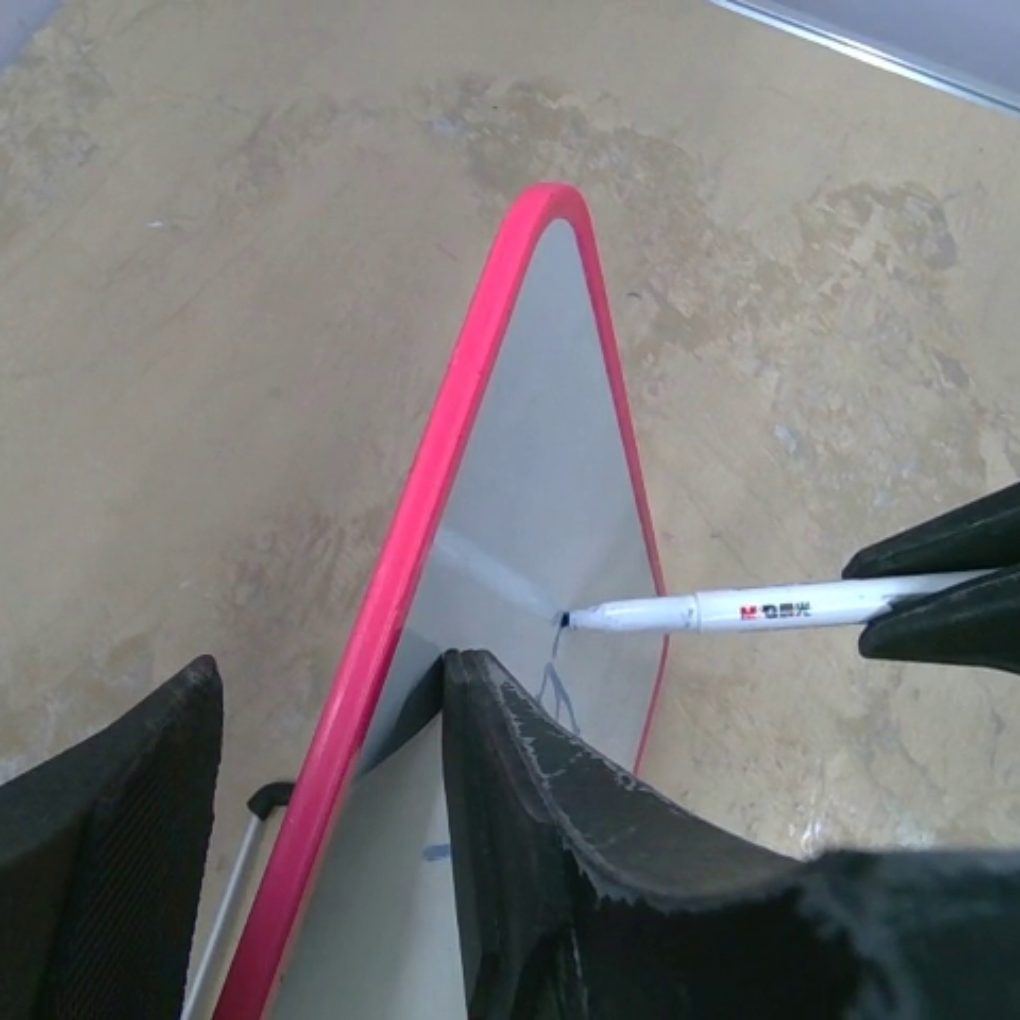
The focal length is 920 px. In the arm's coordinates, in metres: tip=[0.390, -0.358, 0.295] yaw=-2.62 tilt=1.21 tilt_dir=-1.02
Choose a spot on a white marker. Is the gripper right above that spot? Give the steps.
White marker: at (834, 604)
Spot straight below the gripper: (345, 667)
Gap right in the image ≈ 0.101 m
Gap up in the image ≈ 0.024 m
Image right, in the arm's axes = (cos(yaw), sin(yaw)) = (cos(-2.62), sin(-2.62)) = (-0.867, -0.498)
Image up, in the arm's axes = (-sin(yaw), cos(yaw)) = (0.498, -0.867)
Move = gap right × image right + gap up × image up = 0.101 × (-0.867, -0.498) + 0.024 × (0.498, -0.867) = (-0.076, -0.071) m
Target = tip + move = (0.390, -0.358) + (-0.076, -0.071) = (0.314, -0.429) m
Distance to move = √((-0.076)² + (-0.071)²) = 0.104 m
Lined up (within 0.02 m)? 0.104 ≥ 0.02, so no
